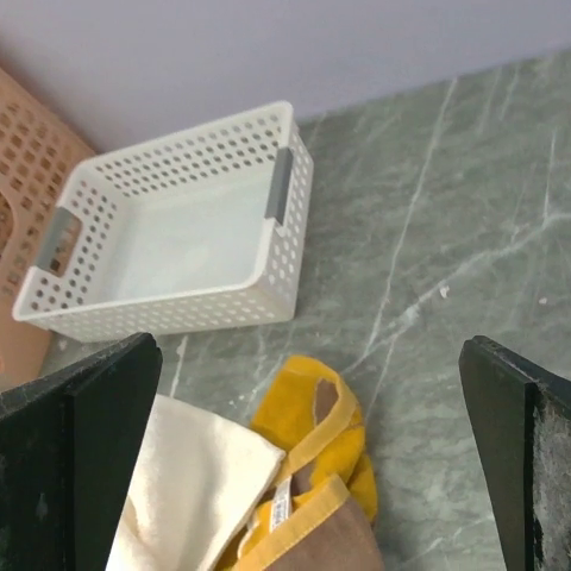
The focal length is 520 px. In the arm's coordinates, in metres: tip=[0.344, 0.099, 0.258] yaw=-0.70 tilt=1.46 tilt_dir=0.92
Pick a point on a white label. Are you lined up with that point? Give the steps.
White label: at (282, 496)
Where the gripper would land if lowered vertically: (471, 501)
Offset right in the picture ~ -0.131 m
Offset up in the picture ~ 0.009 m
Picture right, in the arm's axes = (cos(yaw), sin(yaw)) = (cos(-0.70), sin(-0.70)) = (0.765, -0.644)
Picture up, in the arm's axes = (-sin(yaw), cos(yaw)) = (0.644, 0.765)
Move = offset right * picture right + offset up * picture up = -0.131 * (0.765, -0.644) + 0.009 * (0.644, 0.765) = (-0.094, 0.091) m
Target = tip + move = (0.344, 0.099) + (-0.094, 0.091) = (0.250, 0.190) m
Length of the move = sqrt((-0.094)**2 + 0.091**2) = 0.131 m
Lined up (within 0.02 m)? 0.131 >= 0.02, so no
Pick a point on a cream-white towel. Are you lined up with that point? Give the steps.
Cream-white towel: at (208, 463)
Where the gripper would land if lowered vertically: (471, 501)
Offset right in the picture ~ -0.204 m
Offset up in the picture ~ 0.042 m
Picture right, in the arm's axes = (cos(yaw), sin(yaw)) = (cos(-0.70), sin(-0.70)) = (0.765, -0.644)
Picture up, in the arm's axes = (-sin(yaw), cos(yaw)) = (0.644, 0.765)
Move = offset right * picture right + offset up * picture up = -0.204 * (0.765, -0.644) + 0.042 * (0.644, 0.765) = (-0.129, 0.164) m
Target = tip + move = (0.344, 0.099) + (-0.129, 0.164) = (0.215, 0.263) m
Length of the move = sqrt((-0.129)**2 + 0.164**2) = 0.209 m
Lined up (within 0.02 m)? 0.209 >= 0.02, so no
